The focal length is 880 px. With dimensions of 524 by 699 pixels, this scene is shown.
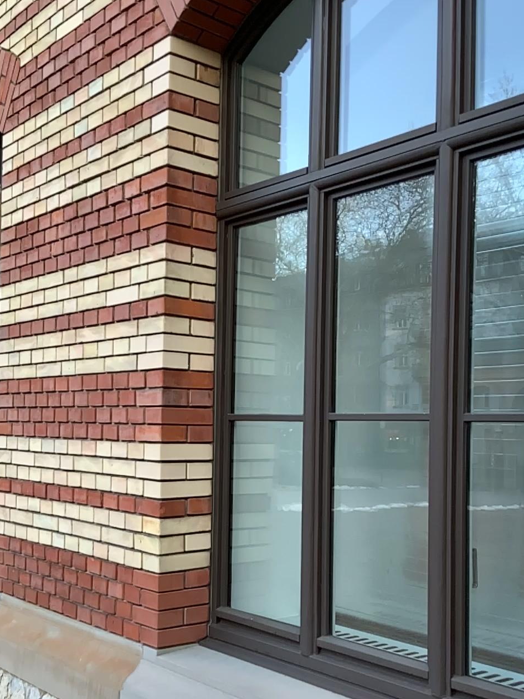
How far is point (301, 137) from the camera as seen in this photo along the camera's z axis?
3762 millimetres

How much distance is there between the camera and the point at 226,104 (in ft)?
11.8

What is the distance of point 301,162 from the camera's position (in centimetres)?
374

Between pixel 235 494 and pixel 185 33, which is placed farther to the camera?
pixel 235 494

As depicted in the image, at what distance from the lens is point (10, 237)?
4.75 metres

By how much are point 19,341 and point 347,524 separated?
226 centimetres

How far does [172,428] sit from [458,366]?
1.22m

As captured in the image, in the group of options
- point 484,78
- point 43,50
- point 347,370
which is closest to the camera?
point 484,78

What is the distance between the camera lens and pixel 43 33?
439cm

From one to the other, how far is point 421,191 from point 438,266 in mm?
484

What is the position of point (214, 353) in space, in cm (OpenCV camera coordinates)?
(-19, 2, 348)

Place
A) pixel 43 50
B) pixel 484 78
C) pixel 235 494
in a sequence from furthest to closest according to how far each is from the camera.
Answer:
1. pixel 43 50
2. pixel 235 494
3. pixel 484 78

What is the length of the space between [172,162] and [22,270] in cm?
140

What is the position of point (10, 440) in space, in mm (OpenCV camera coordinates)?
(-1294, 471, 4507)

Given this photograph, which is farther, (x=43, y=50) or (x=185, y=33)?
(x=43, y=50)

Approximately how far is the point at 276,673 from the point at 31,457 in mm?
1866

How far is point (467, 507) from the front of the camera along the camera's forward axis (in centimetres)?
257

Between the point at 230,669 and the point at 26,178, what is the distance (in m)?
2.70

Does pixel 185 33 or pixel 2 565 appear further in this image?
pixel 2 565

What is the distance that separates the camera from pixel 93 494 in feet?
12.1

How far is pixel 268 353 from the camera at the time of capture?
3.77 metres

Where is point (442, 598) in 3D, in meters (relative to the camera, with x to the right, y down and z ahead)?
(0.53, 0.73, 2.52)

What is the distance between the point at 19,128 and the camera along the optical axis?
4.65 metres
